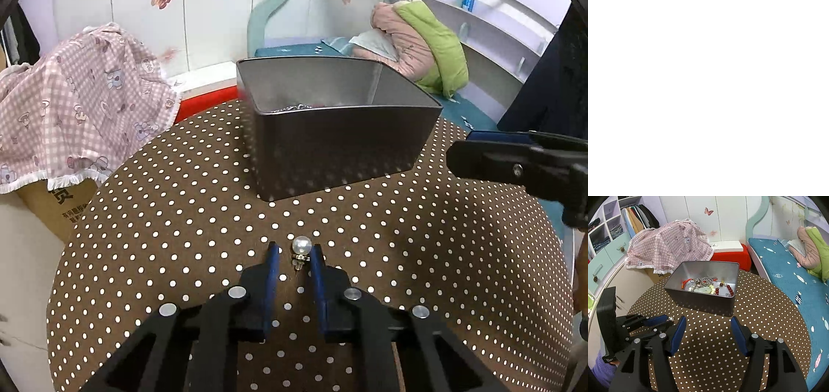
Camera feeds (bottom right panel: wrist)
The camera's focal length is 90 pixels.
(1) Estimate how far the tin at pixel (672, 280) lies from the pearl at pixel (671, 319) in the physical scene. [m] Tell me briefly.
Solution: About 0.089 m apart.
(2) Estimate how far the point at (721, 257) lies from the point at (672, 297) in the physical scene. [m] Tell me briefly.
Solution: About 1.030 m apart.
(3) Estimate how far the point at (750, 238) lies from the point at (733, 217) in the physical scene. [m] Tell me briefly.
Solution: About 0.398 m apart.
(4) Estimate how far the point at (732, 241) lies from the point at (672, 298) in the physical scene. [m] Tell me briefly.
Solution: About 1.300 m apart.
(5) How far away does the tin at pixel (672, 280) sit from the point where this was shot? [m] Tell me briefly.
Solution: Roughly 0.201 m.
